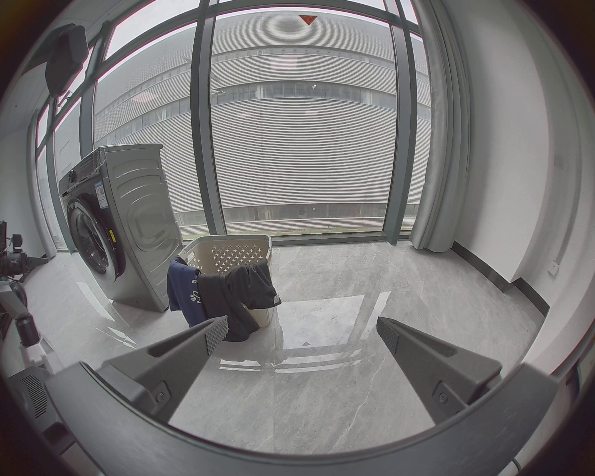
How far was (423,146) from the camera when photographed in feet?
3.352

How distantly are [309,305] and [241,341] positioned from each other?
0.366 m

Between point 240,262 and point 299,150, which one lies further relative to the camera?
point 299,150

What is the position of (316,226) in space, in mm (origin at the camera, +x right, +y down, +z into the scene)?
(157, -92, 1375)

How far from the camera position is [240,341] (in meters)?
0.551

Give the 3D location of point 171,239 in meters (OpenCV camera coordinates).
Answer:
(-0.729, 0.011, 0.784)

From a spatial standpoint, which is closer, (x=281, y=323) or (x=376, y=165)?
(x=281, y=323)

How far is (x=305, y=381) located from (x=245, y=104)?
61.14 inches

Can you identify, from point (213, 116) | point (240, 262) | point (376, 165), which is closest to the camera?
point (240, 262)

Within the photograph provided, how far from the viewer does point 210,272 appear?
0.761 metres

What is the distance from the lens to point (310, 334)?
2.067 ft

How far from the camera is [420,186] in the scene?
1181mm

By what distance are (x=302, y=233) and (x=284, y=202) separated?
31.9 cm

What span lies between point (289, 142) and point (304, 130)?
0.454 feet

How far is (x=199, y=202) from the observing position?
116.4 centimetres

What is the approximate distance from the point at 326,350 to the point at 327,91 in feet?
5.002

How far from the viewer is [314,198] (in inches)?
49.51

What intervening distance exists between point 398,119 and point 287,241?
4.461ft

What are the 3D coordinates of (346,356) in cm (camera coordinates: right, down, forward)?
(18.9, 46.4, 53.0)

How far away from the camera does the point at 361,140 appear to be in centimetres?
106.6

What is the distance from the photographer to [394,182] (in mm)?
1178

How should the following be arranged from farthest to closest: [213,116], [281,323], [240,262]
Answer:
[213,116], [240,262], [281,323]
